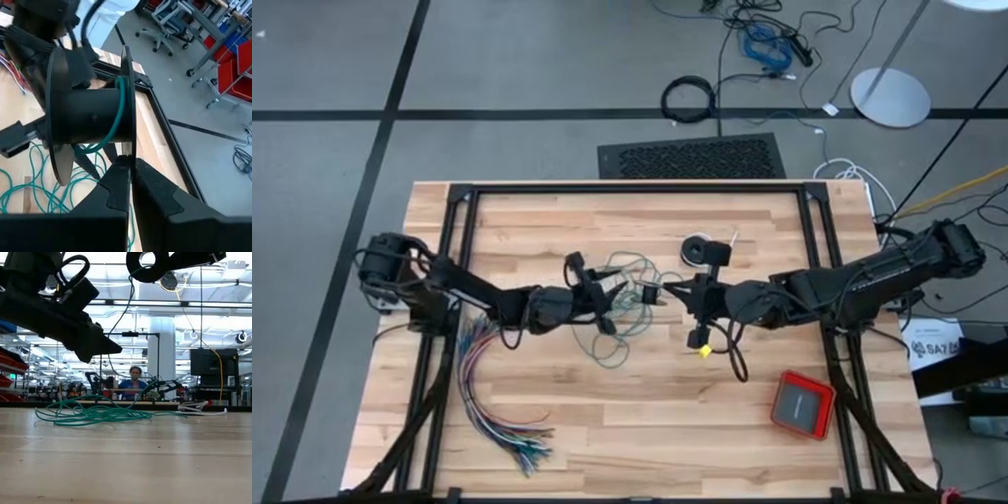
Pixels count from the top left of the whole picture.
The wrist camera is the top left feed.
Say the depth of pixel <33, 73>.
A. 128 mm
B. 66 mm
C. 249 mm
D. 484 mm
C. 249 mm
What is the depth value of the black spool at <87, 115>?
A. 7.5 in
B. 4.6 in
B. 4.6 in
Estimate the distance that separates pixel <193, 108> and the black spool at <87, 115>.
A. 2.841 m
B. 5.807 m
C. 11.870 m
A. 2.841 m
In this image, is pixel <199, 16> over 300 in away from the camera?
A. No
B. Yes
A. No
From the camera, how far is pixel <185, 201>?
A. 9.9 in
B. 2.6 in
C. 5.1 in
B. 2.6 in
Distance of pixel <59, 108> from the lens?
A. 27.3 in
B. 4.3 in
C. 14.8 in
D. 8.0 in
B. 4.3 in
